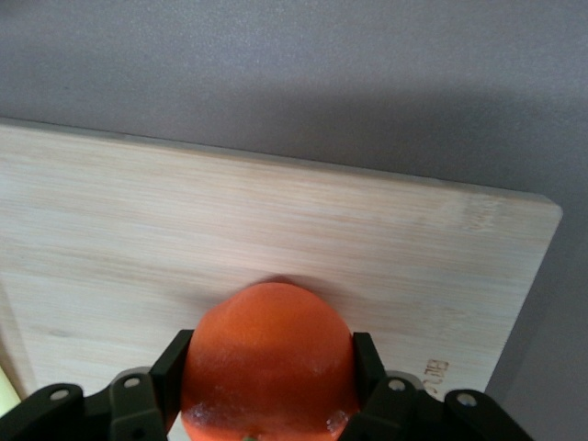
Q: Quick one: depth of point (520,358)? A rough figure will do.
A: 18 cm
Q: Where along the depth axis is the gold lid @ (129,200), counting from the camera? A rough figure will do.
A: I can't answer that: there isn't a gold lid in the photo.
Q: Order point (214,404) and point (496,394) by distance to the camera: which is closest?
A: point (214,404)
